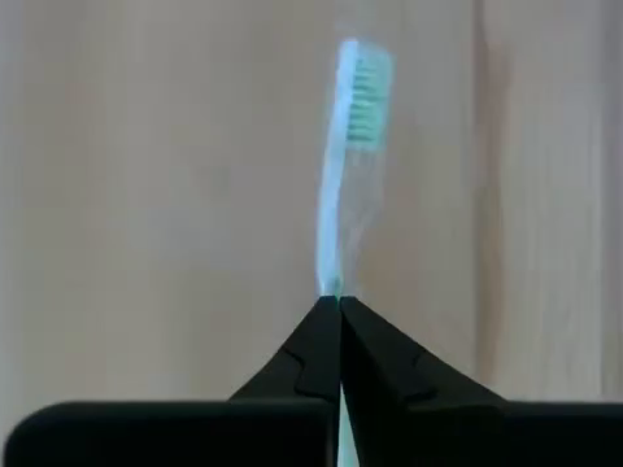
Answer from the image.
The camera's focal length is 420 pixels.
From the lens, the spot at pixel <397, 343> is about 7.8 cm away.
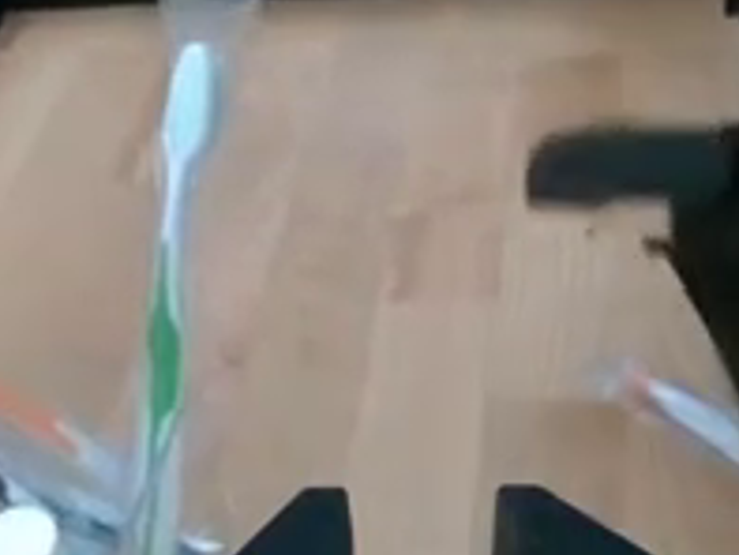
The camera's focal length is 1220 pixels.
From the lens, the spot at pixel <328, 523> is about 9.6 cm away.
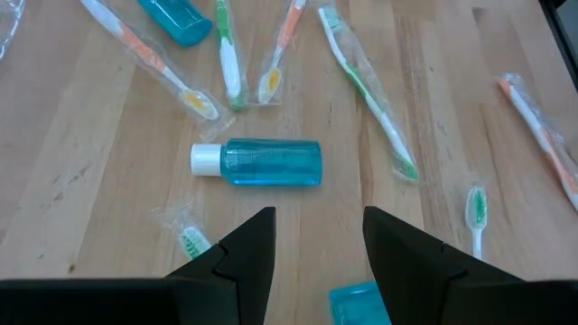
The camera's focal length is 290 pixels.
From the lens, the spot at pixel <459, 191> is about 23.0 cm away.
